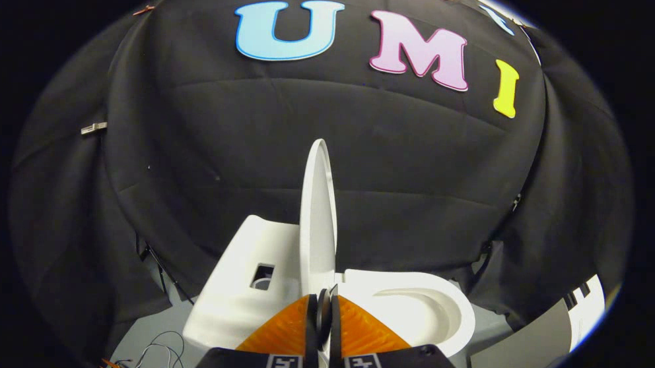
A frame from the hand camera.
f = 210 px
Along the camera's viewing axis, the bowl at column 418, row 309 is 560mm out.
How much farther the black cloth wall at column 358, row 151 is than point column 333, row 80 from the camera: 116mm.
Looking through the camera, point column 410, row 61 is about 546mm away.
Ranking point column 286, row 204 and point column 280, row 273 by depth, the farther comes out as point column 286, row 204.
Out of point column 238, row 313 and point column 403, row 303, the one further from the camera is point column 403, row 303.
distance from the bowl at column 418, row 309 to the black cloth wall at column 358, row 151 is roughly 672mm
The vector from point column 238, row 313 to point column 152, row 170 has a length of 835mm.
The actual distance between point column 286, row 204 and point column 333, row 80 is close to 538mm.
